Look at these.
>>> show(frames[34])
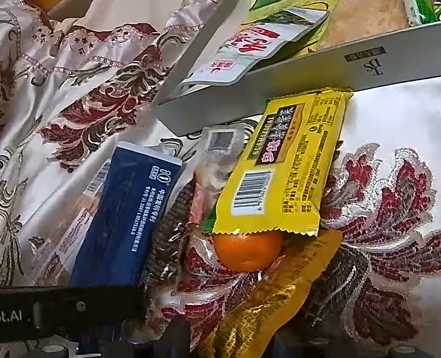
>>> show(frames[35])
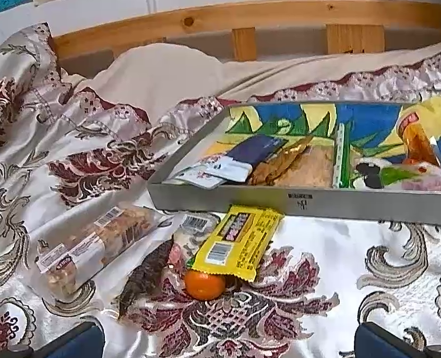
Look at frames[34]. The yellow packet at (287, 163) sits 18.4 cm from the camera.
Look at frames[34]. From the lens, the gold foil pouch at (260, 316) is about 12.5 cm away.
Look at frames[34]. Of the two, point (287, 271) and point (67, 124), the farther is point (67, 124).
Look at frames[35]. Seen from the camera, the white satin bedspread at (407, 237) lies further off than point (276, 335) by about 5.3 cm.
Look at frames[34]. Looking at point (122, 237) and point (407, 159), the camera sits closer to point (407, 159).
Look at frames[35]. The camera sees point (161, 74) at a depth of 71.1 cm.
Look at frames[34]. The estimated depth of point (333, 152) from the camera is 19.4 cm.
